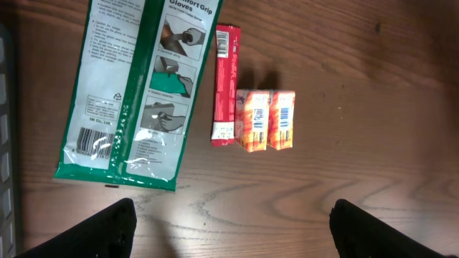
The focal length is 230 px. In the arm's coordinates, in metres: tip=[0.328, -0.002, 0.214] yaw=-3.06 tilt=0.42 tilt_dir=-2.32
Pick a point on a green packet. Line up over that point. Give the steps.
Green packet: pixel (147, 38)
Spot straight below the gripper: (177, 127)
Gap right in the picture ≈ -0.032 m
Gap up in the picture ≈ 0.104 m
Picture right, in the arm's axes = (cos(yaw), sin(yaw)) = (cos(-3.06), sin(-3.06)) = (-0.997, -0.082)
Picture up, in the arm's axes = (-sin(yaw), cos(yaw)) = (0.082, -0.997)
Move = gap right * picture right + gap up * picture up = -0.032 * (-0.997, -0.082) + 0.104 * (0.082, -0.997) = (0.040, -0.101) m
Goal = tip + move = (0.328, -0.002) + (0.040, -0.101) = (0.368, -0.103) m
Length of the move = sqrt(0.040^2 + (-0.101)^2) = 0.109 m
Lined up before the move (within 0.02 m)? 0.109 >= 0.02, so no
